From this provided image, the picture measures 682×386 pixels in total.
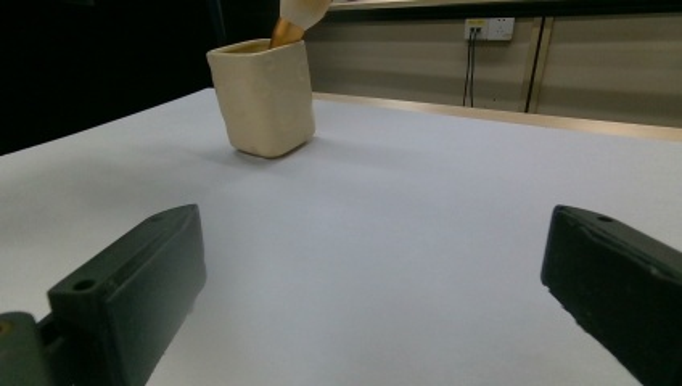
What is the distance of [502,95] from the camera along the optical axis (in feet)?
4.557

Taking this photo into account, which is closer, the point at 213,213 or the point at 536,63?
the point at 213,213

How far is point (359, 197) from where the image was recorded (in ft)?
0.963

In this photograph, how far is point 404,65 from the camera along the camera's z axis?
151.7cm

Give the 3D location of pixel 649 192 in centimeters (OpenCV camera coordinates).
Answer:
(23.2, 0.0, 26.1)

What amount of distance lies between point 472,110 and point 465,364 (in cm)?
42.1

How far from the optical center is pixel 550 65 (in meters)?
1.262

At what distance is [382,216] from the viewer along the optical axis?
0.267m

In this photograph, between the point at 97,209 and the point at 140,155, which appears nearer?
the point at 97,209

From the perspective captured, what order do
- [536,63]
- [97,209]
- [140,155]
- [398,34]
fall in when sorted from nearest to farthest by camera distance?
1. [97,209]
2. [140,155]
3. [536,63]
4. [398,34]

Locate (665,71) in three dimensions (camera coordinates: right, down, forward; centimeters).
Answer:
(104.1, -38.9, 111.7)

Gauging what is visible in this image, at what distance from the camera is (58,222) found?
0.305 metres

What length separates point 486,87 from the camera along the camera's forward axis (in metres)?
1.402

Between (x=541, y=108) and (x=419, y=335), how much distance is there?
1.443 metres

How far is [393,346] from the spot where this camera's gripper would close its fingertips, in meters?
0.094

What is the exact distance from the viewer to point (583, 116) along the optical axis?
4.246 feet

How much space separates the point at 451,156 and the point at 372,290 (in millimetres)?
186

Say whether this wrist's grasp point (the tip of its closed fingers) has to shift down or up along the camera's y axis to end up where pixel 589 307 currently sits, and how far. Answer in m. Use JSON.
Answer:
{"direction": "down", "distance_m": 0.018}

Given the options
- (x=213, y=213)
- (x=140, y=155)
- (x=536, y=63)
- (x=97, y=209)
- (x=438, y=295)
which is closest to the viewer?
(x=438, y=295)

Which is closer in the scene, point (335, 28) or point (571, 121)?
point (571, 121)

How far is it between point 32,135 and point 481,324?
0.831 metres

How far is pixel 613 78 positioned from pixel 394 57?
0.798 m

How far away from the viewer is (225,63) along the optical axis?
32.8 cm

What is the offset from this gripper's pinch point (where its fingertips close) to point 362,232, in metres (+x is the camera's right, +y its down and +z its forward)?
(0.007, 0.022, 0.140)

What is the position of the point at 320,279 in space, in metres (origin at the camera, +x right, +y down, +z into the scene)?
(-0.012, 0.054, 0.217)

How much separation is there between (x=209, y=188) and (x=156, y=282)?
0.275 meters

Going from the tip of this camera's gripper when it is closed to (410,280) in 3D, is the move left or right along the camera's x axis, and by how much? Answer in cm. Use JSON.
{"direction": "right", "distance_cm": 3.3}
